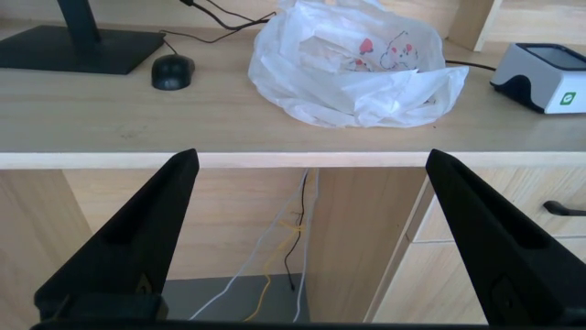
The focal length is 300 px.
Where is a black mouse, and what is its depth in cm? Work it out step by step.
Position in the image: (174, 67)
Edge pixels: (152, 72), (192, 72)
Span in pixels = 192 - 152 = 40 px
Physical span ≈ 5.2 cm
Distance = focal length · physical span / span in pixels = 300 · 5.2 / 40 = 39.0 cm
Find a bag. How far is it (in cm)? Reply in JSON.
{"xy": [375, 46], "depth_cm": 50.3}
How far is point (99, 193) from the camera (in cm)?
90.1
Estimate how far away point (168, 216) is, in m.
0.098
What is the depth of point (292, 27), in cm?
44.6
